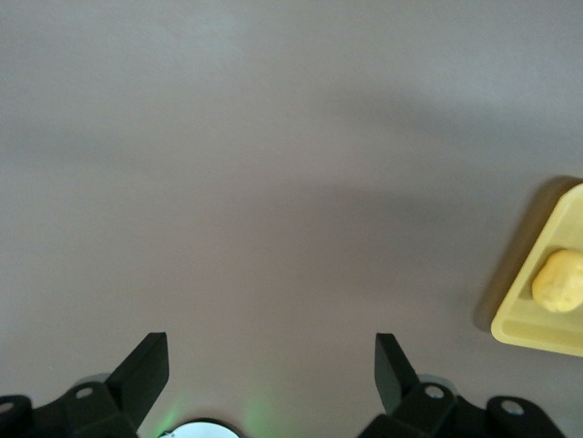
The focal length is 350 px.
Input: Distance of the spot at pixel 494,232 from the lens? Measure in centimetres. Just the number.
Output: 47.2
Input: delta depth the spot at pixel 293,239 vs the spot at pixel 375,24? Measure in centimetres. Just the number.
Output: 10.5
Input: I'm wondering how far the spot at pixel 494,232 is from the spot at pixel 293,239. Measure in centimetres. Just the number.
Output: 27.0
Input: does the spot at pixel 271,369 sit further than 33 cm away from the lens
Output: Yep
